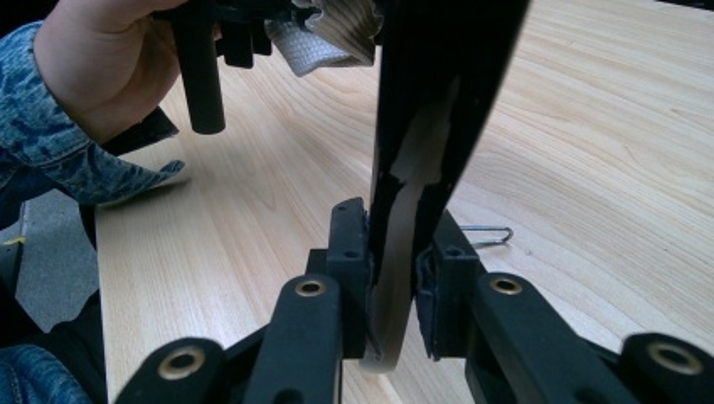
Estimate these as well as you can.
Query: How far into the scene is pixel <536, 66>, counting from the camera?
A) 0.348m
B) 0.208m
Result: A)
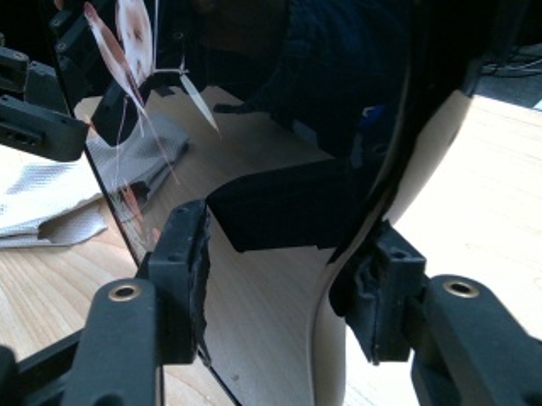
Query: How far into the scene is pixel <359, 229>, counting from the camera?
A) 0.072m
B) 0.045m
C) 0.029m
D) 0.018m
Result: A)
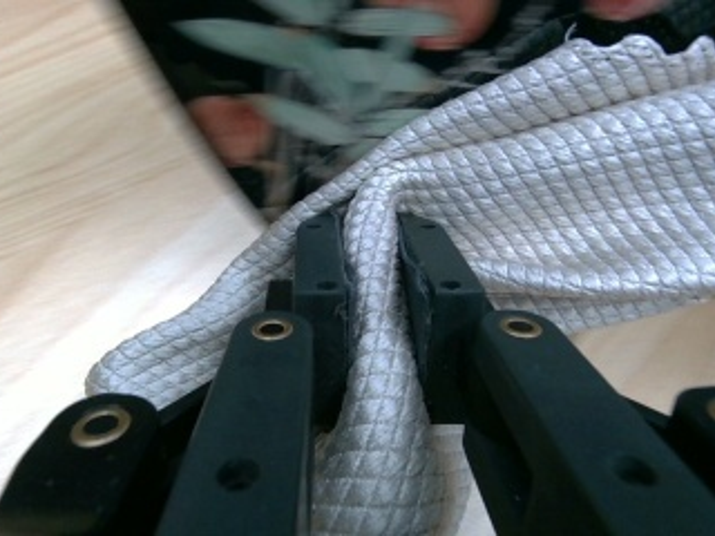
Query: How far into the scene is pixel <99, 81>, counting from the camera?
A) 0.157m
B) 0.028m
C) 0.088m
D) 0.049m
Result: A)
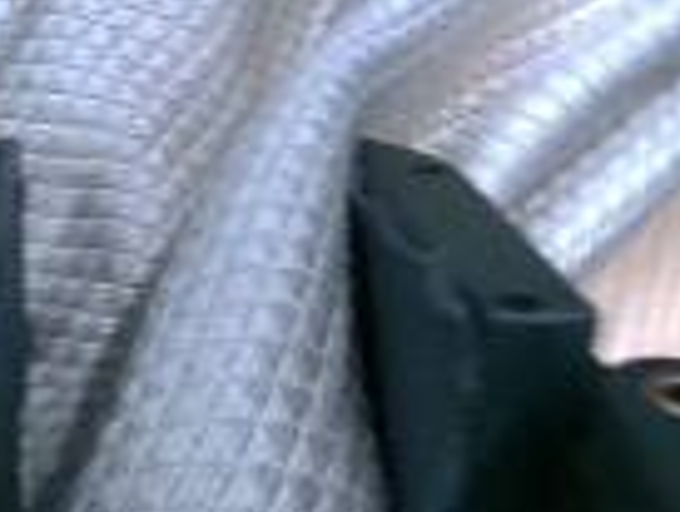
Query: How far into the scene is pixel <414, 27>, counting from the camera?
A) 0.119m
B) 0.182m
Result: A)
